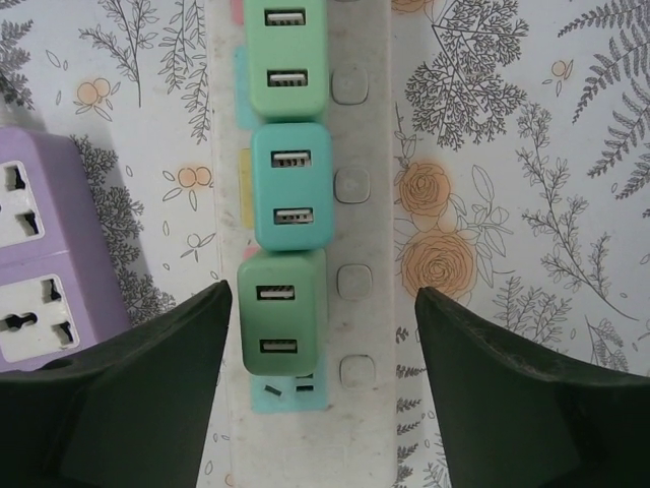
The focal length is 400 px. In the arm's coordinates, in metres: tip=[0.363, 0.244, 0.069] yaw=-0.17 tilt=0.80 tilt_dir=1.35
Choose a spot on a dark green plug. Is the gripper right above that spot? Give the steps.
Dark green plug: pixel (282, 310)
Spot straight below the gripper: (322, 293)
Gap right in the image ≈ -0.014 m
Gap up in the image ≈ -0.001 m
Image right, in the arm's axes = (cos(yaw), sin(yaw)) = (cos(-0.17), sin(-0.17)) = (0.986, -0.169)
Image up, in the arm's axes = (-sin(yaw), cos(yaw)) = (0.169, 0.986)
Move = gap right * image right + gap up * image up = -0.014 * (0.986, -0.169) + (-0.001) * (0.169, 0.986) = (-0.014, 0.001) m
Target = tip + move = (0.363, 0.244) + (-0.014, 0.001) = (0.349, 0.245) m
Length of the move = sqrt((-0.014)^2 + 0.001^2) = 0.014 m
Lined up (within 0.02 m)? 0.014 < 0.02, so yes
